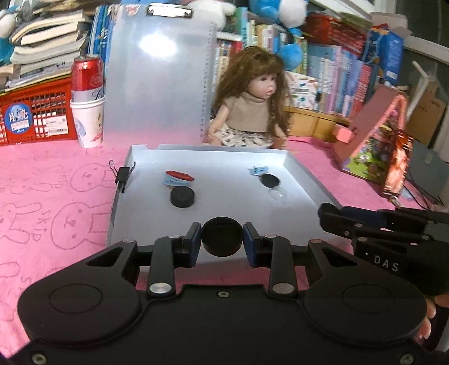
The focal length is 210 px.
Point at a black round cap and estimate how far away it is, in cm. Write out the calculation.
Pixel: (222, 236)
Endpoints: (222, 216), (222, 257)
Apparent size = 257 - 216 = 41 px
Real size ≈ 3.1 cm
Depth = focal length × real size / apparent size = 210 × 3.1 / 41 = 15.9 cm
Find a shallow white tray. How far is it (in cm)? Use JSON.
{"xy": [117, 196], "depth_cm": 22.6}
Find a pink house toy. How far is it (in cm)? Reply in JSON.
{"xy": [376, 146], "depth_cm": 41.7}
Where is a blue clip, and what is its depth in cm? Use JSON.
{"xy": [258, 170], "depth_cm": 36.2}
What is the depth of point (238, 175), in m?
0.360
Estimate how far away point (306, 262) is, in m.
0.090
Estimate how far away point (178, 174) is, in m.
0.314
